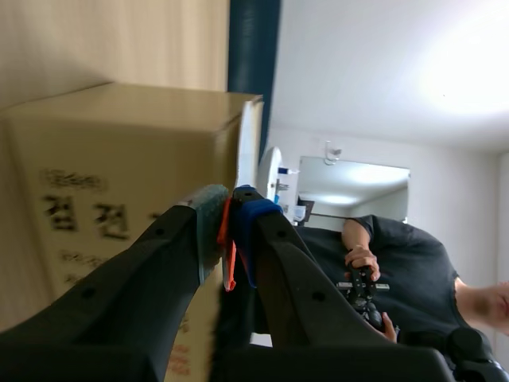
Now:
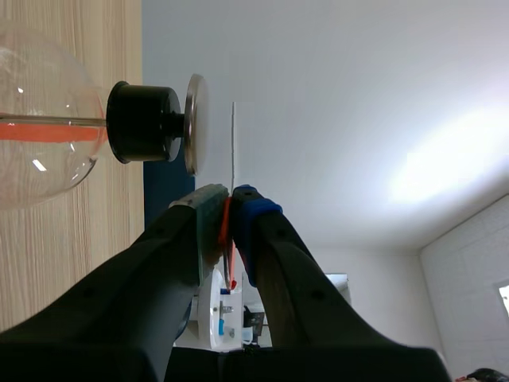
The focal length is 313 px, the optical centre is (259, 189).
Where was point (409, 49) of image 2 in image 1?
out of view
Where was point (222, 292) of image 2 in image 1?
[279, 171]
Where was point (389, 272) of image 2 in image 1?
[458, 171]
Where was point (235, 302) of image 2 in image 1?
[291, 182]
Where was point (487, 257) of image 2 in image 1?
out of view
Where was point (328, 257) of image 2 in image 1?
[393, 149]
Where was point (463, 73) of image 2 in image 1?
out of view
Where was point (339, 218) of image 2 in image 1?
[417, 104]
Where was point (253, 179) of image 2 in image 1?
[328, 46]
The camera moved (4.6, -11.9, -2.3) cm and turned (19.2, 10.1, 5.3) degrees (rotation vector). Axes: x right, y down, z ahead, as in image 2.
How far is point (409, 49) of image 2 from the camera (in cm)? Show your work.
Match in image 1: out of view, so can't triangulate
Estimated depth ≈ 105.6 cm
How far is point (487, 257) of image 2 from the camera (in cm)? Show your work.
Match in image 1: out of view, so can't triangulate
Estimated depth ≈ 208.6 cm
